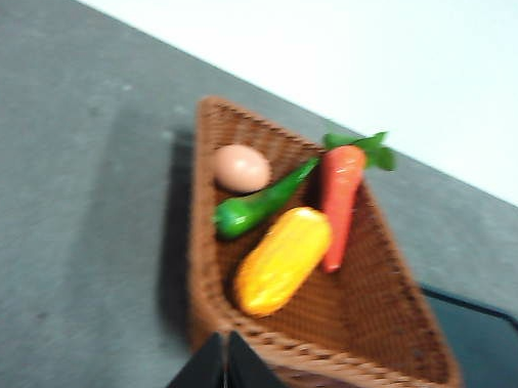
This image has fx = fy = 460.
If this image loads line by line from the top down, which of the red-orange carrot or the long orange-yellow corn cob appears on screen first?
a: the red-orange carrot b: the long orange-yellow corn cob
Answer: a
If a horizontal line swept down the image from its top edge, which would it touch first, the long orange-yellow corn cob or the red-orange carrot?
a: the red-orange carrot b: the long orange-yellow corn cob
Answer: a
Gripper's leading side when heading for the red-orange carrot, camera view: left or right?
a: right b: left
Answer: a
